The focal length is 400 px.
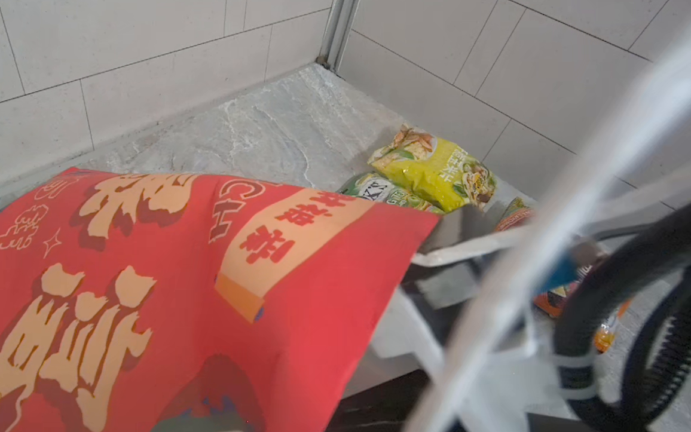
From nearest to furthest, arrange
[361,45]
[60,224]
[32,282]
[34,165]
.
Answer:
[32,282] → [60,224] → [34,165] → [361,45]

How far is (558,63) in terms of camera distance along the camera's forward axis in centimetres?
62.8

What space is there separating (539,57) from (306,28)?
344 millimetres

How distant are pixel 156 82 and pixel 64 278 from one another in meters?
0.385

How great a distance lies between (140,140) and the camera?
45.9 cm

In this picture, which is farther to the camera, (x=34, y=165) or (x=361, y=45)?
(x=361, y=45)

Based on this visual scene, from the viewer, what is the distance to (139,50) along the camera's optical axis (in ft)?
1.440

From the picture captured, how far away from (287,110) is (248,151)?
119 millimetres

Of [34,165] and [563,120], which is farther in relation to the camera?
[563,120]

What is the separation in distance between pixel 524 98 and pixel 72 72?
2.047ft

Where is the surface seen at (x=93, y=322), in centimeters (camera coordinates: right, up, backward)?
(-10.7, -4.3, -15.1)

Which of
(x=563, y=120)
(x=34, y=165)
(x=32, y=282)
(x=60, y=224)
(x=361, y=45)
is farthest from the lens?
(x=361, y=45)

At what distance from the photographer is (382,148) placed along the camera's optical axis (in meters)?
0.564

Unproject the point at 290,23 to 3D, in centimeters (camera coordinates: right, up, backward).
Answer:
(-9.2, 28.6, -63.5)

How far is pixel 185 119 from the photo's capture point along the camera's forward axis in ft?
1.663

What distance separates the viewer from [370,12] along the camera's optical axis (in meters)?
0.738

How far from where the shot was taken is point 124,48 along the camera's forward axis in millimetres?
421

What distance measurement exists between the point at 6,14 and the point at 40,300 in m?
0.305

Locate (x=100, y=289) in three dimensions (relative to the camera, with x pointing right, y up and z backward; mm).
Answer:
(-109, -31, -159)

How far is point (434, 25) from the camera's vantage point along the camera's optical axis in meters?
0.694

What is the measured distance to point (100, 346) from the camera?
14.5cm

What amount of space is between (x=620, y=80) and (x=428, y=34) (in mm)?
264

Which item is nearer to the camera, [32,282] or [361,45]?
[32,282]
